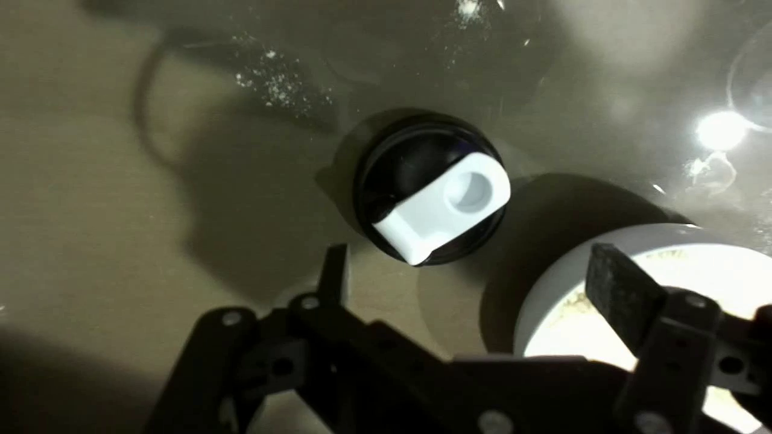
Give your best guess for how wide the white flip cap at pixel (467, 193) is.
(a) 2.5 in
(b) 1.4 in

b

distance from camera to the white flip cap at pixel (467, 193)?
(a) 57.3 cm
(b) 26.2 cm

b

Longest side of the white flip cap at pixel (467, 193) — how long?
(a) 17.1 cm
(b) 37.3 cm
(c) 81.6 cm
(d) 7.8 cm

d

